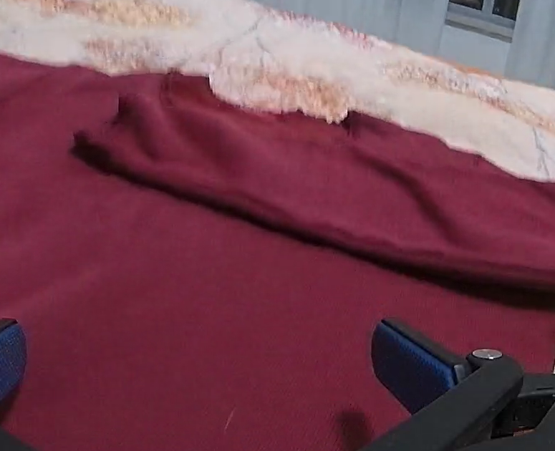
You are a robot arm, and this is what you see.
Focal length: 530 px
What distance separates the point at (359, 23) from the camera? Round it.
248 centimeters

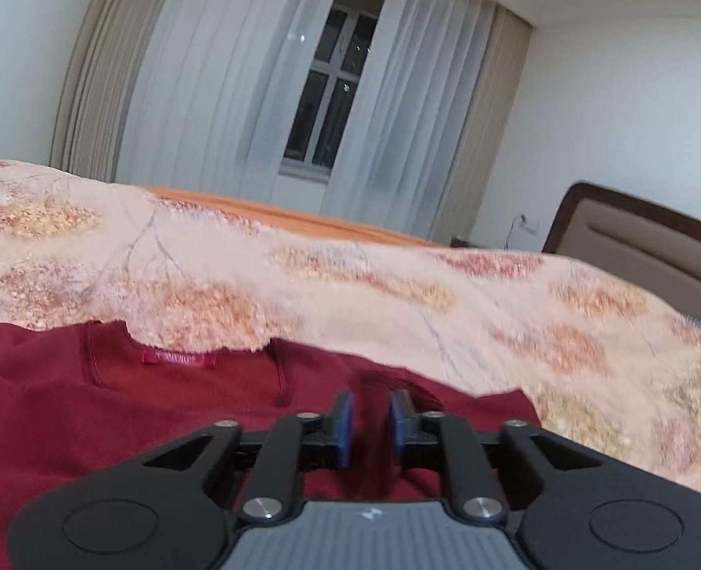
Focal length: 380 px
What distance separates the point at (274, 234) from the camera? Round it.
50 centimeters

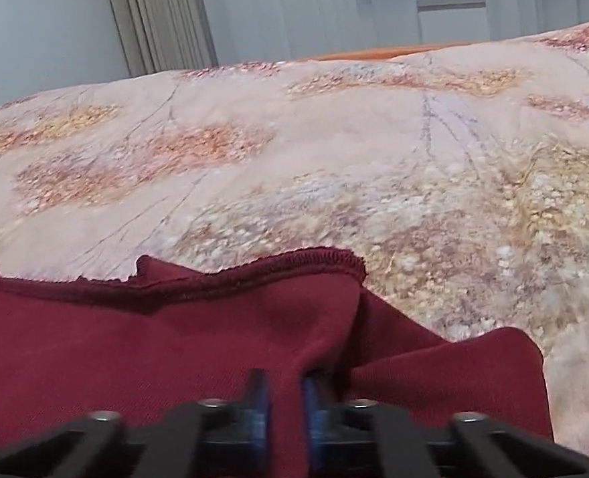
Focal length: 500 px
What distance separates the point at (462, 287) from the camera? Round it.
22 centimeters

